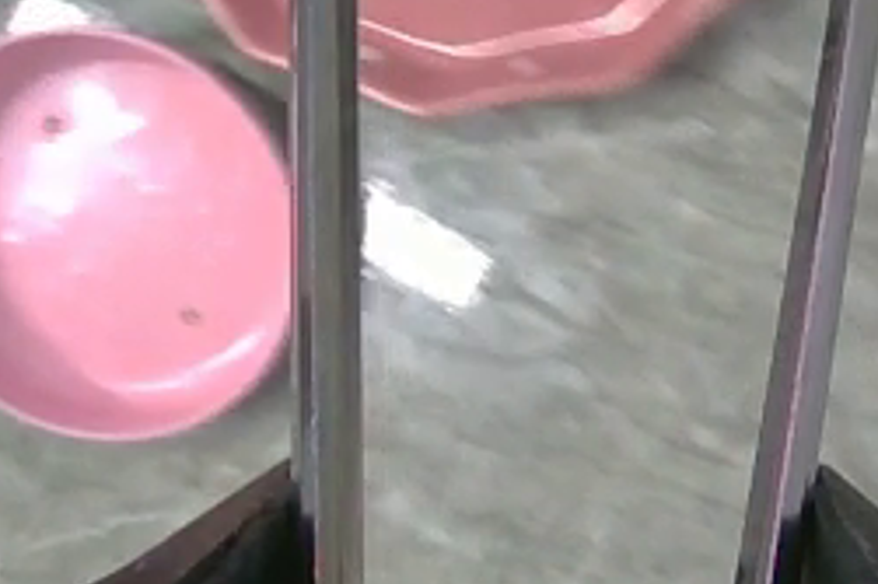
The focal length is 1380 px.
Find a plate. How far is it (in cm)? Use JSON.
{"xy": [82, 204], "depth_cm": 38.0}
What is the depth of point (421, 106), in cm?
34.2
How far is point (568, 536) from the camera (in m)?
0.38
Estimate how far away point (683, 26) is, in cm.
32.5
